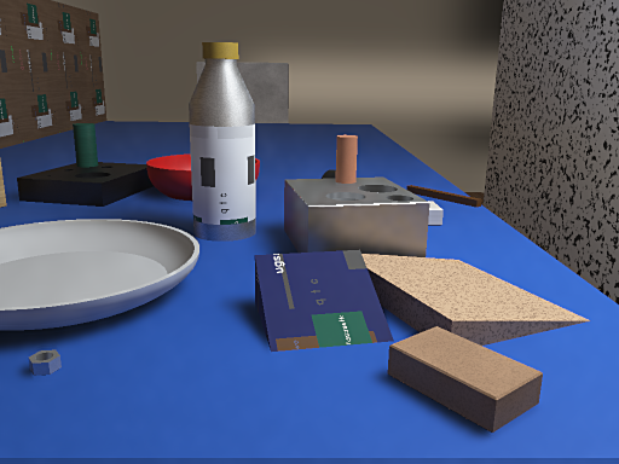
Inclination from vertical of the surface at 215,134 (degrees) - 0°
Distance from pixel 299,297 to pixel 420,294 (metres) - 0.072m
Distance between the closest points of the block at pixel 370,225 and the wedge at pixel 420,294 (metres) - 0.006m
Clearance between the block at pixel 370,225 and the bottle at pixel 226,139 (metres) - 0.027m
